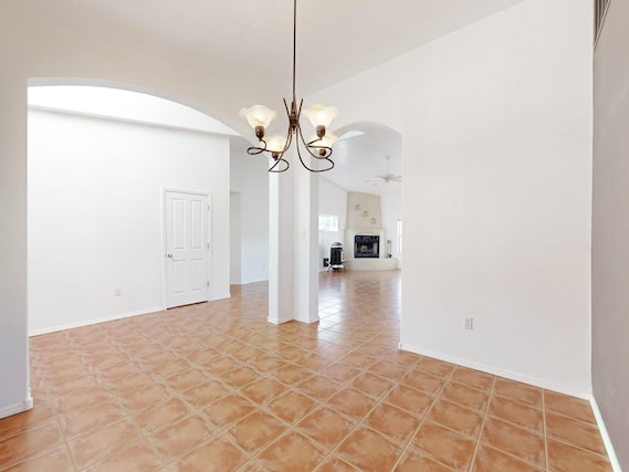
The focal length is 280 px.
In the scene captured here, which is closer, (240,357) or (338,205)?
(240,357)

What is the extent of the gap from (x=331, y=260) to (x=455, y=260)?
6781mm

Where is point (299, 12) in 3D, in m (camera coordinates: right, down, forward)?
(-0.14, -1.85, 2.34)

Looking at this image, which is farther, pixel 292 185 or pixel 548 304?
pixel 292 185

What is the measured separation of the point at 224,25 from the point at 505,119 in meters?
2.57

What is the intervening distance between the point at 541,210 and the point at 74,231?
17.5 ft

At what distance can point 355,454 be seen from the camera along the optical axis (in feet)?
5.25

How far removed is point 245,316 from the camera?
167 inches

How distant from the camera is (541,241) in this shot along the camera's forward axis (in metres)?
2.36

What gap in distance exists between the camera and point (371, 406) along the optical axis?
2.06 m

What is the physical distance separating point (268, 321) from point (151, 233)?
2367 millimetres

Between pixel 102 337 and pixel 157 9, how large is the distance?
11.5ft

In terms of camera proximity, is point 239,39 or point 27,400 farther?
point 239,39

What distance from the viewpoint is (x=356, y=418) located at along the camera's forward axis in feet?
6.30

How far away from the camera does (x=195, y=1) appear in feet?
7.19

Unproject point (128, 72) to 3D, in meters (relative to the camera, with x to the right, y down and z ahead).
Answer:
(-1.73, -1.52, 2.56)

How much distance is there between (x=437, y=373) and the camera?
101 inches

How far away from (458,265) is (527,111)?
1397mm

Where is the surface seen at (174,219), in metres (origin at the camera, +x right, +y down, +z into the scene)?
(-2.37, -0.28, 4.65)

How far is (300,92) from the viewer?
3.73m

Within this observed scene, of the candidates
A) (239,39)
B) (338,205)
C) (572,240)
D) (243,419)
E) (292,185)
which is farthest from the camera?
(338,205)

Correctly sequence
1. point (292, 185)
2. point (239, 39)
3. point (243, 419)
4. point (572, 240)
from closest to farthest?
point (243, 419), point (572, 240), point (239, 39), point (292, 185)

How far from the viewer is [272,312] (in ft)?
13.0
